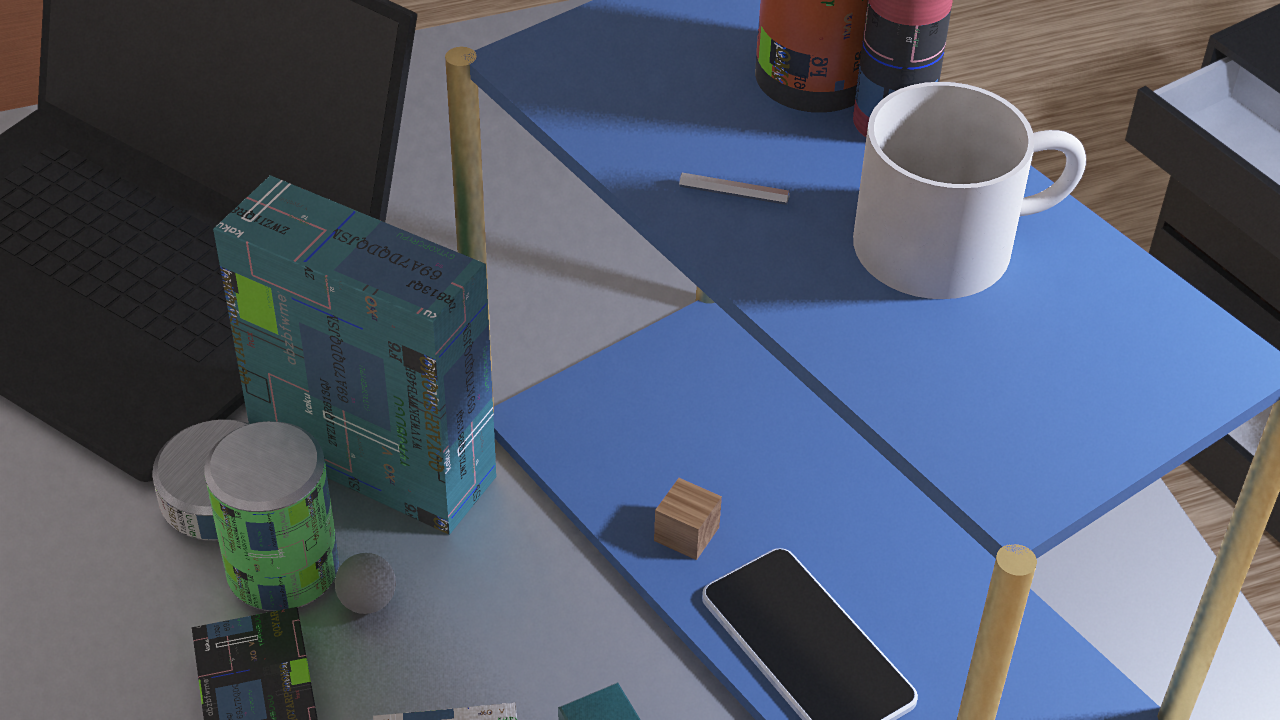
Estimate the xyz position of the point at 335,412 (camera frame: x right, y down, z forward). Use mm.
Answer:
(-201, 35, 1300)

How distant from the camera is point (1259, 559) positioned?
2.331 m

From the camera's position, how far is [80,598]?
1285 mm

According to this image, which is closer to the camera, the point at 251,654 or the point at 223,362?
the point at 251,654

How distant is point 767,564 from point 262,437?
336 millimetres

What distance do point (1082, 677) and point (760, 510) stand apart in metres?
0.239

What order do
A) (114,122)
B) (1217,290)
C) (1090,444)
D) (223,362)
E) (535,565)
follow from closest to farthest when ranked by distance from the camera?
(1090,444) < (535,565) < (223,362) < (114,122) < (1217,290)

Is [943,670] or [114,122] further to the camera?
[114,122]

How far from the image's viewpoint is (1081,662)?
4.110ft

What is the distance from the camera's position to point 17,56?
8.001ft

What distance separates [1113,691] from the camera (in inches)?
48.73

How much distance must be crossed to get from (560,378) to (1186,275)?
1289 millimetres

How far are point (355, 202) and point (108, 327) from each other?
202 millimetres

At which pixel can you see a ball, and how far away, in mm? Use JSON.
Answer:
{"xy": [365, 583], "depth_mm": 1254}

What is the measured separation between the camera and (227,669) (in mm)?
1218

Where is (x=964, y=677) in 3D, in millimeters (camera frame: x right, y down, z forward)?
(205, 200, 1243)

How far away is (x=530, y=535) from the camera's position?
4.360 feet

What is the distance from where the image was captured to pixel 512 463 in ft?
4.505
